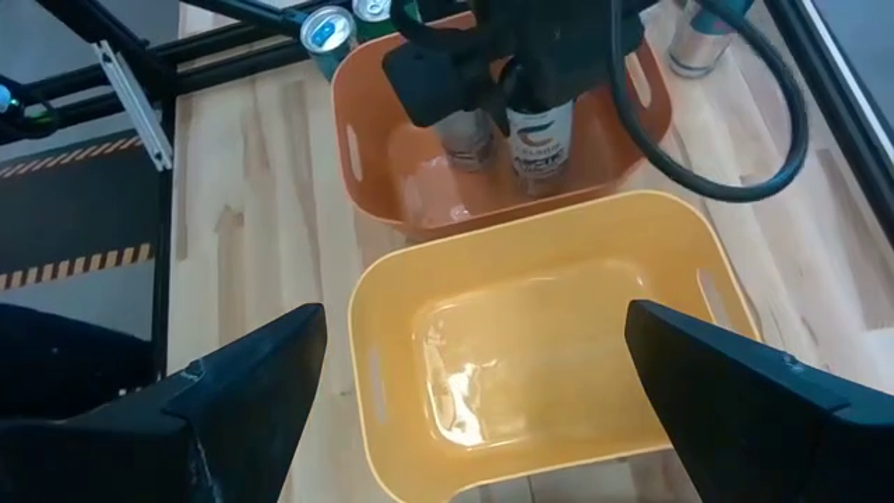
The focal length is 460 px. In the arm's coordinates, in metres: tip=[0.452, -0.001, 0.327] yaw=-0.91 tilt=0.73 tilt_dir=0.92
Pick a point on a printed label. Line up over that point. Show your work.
Printed label: at (541, 130)
Spot straight below the gripper: (534, 386)
Error right in the picture: about 0.020 m
Error up in the picture: about 0.184 m
Picture right, in the arm's axes = (cos(yaw), sin(yaw)) = (cos(-0.91), sin(-0.91)) = (0.614, -0.790)
Picture up, in the arm's axes = (-sin(yaw), cos(yaw)) = (0.790, 0.614)
Move = error right * picture right + error up * picture up = 0.020 * (0.614, -0.790) + 0.184 * (0.790, 0.614) = (0.158, 0.097) m
Target = tip + move = (0.452, -0.001) + (0.158, 0.097) = (0.610, 0.096) m
Length of the move = sqrt(0.158^2 + 0.097^2) = 0.185 m
Lined up before the move (within 0.02 m)? 0.185 >= 0.02, so no
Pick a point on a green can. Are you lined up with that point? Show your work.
Green can: at (377, 25)
Spot straight below the gripper: (534, 386)
Error right in the picture: about -0.122 m
Error up in the picture: about 0.320 m
Picture right, in the arm's axes = (cos(yaw), sin(yaw)) = (cos(-0.91), sin(-0.91)) = (0.614, -0.790)
Picture up, in the arm's axes = (-sin(yaw), cos(yaw)) = (0.790, 0.614)
Move = error right * picture right + error up * picture up = -0.122 * (0.614, -0.790) + 0.320 * (0.790, 0.614) = (0.178, 0.293) m
Target = tip + move = (0.452, -0.001) + (0.178, 0.293) = (0.630, 0.292) m
Length of the move = sqrt(0.178^2 + 0.293^2) = 0.343 m
Lined up (within 0.02 m)? 0.343 >= 0.02, so no
